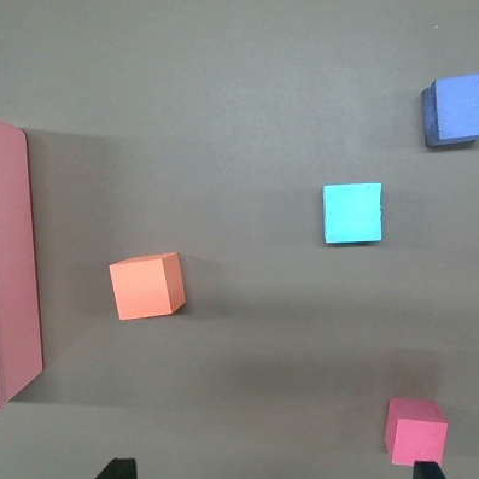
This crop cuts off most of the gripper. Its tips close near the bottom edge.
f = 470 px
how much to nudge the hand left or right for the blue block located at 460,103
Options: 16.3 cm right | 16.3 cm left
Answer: 16.3 cm right
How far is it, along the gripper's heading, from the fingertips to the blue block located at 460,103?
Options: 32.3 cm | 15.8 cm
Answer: 32.3 cm
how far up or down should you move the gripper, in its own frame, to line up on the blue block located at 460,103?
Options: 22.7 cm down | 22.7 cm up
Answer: 22.7 cm up
